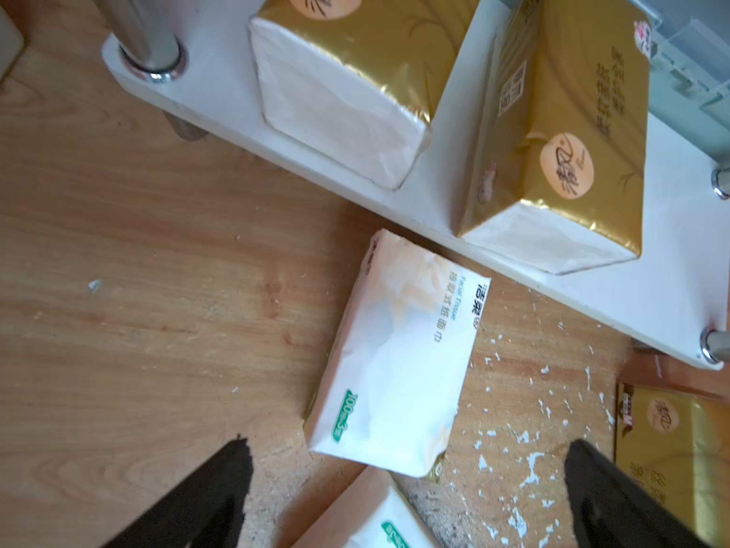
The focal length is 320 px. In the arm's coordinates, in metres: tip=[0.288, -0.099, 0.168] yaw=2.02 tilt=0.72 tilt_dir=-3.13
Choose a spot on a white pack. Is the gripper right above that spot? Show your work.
White pack: pixel (384, 410)
Where the gripper would land: (345, 395)
Offset right in the picture: about 0.023 m
Offset up in the picture: about -0.009 m
Picture right, in the arm's axes = (cos(yaw), sin(yaw)) = (cos(2.02), sin(2.02)) = (-0.434, 0.901)
Picture up, in the arm's axes = (-sin(yaw), cos(yaw)) = (-0.901, -0.434)
Move = offset right * picture right + offset up * picture up = 0.023 * (-0.434, 0.901) + (-0.009) * (-0.901, -0.434) = (-0.002, 0.025) m
New position = tip + move = (0.288, -0.099) + (-0.002, 0.025) = (0.286, -0.074) m
Length of the move = sqrt((-0.002)^2 + 0.025^2) = 0.025 m
Lined up (within 0.02 m)? 0.025 >= 0.02, so no
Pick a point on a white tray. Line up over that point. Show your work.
White tray: pixel (658, 298)
Where the gripper would land: (345, 395)
Offset right in the picture: about 0.262 m
Offset up in the picture: about 0.060 m
Picture right, in the arm's axes = (cos(yaw), sin(yaw)) = (cos(2.02), sin(2.02)) = (-0.434, 0.901)
Picture up, in the arm's axes = (-sin(yaw), cos(yaw)) = (-0.901, -0.434)
Move = offset right * picture right + offset up * picture up = 0.262 * (-0.434, 0.901) + 0.060 * (-0.901, -0.434) = (-0.168, 0.210) m
New position = tip + move = (0.288, -0.099) + (-0.168, 0.210) = (0.120, 0.111) m
Length of the move = sqrt((-0.168)^2 + 0.210^2) = 0.269 m
Lined up before moving (within 0.02 m)? 0.269 >= 0.02, so no
